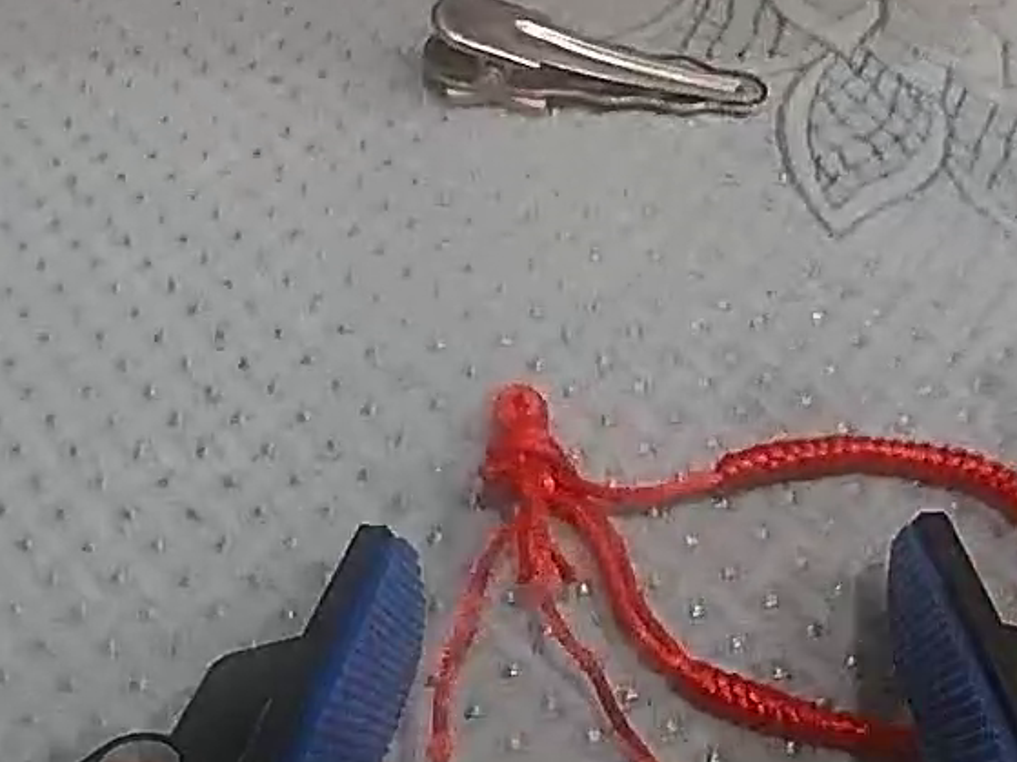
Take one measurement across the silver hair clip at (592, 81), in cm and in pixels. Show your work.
Actual size ≈ 4.7 cm
Edges: (425, 34), (705, 114)
Size in pixels = sqrt((705 - 425)^2 + (114 - 34)^2) = 291 px
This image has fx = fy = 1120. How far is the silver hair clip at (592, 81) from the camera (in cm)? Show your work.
Distance = focal length * actual size / size in pixels = 1120 * 4.7 / 291 = 18.1 cm
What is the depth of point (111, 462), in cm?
13.0
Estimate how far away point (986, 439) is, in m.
0.15
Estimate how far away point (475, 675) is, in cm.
11.9
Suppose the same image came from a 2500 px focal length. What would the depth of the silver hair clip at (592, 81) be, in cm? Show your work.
Distance = focal length * actual size / size in pixels = 2500 * 4.7 / 291 = 40.4 cm
